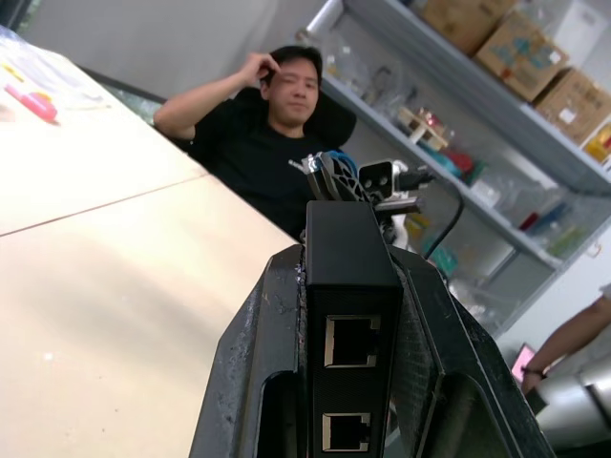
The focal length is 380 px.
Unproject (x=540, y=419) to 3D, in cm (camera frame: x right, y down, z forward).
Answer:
(21.4, 17.3, 33.8)

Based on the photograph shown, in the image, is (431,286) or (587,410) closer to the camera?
(431,286)

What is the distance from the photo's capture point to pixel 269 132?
1.092 meters

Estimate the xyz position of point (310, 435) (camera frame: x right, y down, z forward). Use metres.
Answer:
(0.001, 0.045, 0.081)

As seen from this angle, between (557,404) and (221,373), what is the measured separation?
39.0cm

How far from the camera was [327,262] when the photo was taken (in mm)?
75

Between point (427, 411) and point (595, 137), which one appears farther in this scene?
point (595, 137)

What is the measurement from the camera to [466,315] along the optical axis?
0.220 feet

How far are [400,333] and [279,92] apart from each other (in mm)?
1038

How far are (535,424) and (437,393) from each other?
0.045ft

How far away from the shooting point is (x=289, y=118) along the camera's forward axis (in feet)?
3.507

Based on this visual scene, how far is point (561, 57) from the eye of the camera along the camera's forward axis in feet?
4.316

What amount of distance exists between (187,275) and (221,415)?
38.0 cm

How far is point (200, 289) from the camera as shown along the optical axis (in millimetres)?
410

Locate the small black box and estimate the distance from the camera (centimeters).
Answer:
[349, 286], 6.9 centimeters

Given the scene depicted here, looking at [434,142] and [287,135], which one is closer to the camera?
[287,135]

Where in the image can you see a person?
[263, 124]

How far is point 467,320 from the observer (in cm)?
6.6

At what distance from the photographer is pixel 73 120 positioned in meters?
0.528
